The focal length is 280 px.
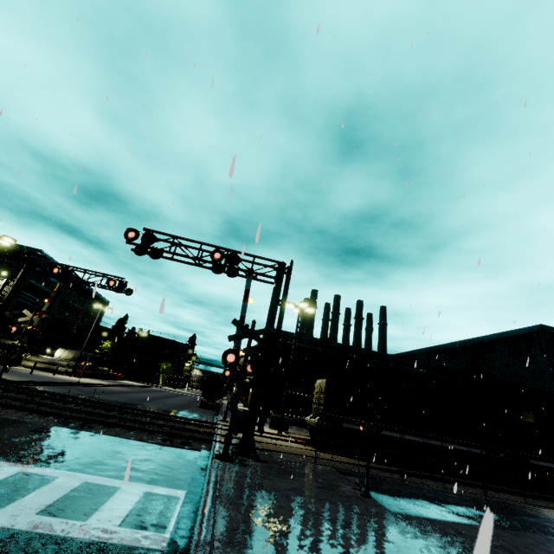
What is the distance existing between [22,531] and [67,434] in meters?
7.27

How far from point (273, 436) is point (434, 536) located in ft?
43.5

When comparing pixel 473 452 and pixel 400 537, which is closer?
pixel 400 537

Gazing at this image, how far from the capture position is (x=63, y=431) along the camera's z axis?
412 inches

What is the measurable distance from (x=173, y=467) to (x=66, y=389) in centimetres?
2146

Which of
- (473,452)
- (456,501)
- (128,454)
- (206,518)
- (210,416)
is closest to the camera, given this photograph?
(206,518)

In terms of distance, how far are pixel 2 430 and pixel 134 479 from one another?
5593mm

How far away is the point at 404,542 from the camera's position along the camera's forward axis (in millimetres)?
5980

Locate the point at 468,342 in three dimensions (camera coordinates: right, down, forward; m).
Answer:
(28.68, 9.78, 41.44)

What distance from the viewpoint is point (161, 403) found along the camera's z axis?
28312 mm

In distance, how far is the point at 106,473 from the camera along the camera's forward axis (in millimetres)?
7258

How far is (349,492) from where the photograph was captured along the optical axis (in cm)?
896

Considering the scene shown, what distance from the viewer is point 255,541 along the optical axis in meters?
4.80

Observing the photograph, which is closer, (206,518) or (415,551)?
(206,518)

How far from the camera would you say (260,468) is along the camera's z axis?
31.7ft

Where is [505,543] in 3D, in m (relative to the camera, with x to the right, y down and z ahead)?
(5.86, 6.84, 7.12)

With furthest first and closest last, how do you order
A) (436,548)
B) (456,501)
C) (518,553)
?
(456,501), (518,553), (436,548)

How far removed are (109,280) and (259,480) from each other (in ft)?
61.6

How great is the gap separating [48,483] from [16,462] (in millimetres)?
1595

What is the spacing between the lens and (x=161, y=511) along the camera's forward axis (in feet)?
19.1

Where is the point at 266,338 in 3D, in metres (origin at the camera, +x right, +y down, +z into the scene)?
(-0.51, 2.93, 13.10)

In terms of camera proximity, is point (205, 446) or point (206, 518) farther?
point (205, 446)

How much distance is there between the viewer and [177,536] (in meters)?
4.86
